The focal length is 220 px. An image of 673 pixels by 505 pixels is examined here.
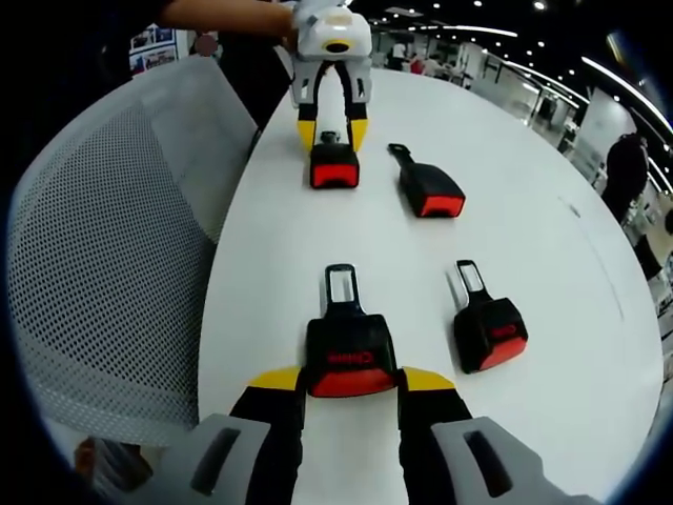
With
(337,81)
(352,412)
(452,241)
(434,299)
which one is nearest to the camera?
(352,412)

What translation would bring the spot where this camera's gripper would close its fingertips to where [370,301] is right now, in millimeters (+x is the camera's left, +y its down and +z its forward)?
(-16, -32, 34)

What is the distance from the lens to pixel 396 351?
138 mm

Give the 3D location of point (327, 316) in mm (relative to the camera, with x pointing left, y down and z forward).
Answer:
(10, 34, 136)

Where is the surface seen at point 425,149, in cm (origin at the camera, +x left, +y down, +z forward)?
(-13.0, -17.5, 30.5)

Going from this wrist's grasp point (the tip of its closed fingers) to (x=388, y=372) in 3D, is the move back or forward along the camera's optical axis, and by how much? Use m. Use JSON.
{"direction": "back", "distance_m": 0.022}

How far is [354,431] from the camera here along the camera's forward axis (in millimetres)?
107

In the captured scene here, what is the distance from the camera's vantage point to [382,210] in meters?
0.214

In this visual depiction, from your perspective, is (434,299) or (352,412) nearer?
(352,412)

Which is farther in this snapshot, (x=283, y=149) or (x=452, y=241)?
(x=283, y=149)

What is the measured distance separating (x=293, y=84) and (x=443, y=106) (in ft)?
1.843

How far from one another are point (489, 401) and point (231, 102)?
1.624 feet

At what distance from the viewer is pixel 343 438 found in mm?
105

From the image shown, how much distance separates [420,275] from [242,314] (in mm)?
141

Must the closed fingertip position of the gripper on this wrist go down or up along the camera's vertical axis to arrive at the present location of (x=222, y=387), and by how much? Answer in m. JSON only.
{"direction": "down", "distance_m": 0.023}

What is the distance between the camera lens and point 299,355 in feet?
0.443

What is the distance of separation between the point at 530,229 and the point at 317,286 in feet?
0.926

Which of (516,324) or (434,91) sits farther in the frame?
(434,91)

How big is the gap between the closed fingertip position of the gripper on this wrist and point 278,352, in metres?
0.048

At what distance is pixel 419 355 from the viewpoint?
13.7 cm

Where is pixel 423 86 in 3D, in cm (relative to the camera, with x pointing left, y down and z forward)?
(-36.6, -79.5, 74.2)

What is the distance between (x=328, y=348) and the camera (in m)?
0.110

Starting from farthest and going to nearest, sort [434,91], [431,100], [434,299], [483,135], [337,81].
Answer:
[434,91], [337,81], [431,100], [483,135], [434,299]

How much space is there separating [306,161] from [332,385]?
25.6cm

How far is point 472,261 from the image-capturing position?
0.168 meters

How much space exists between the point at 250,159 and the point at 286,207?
13.1 centimetres

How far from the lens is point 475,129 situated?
1.397 ft
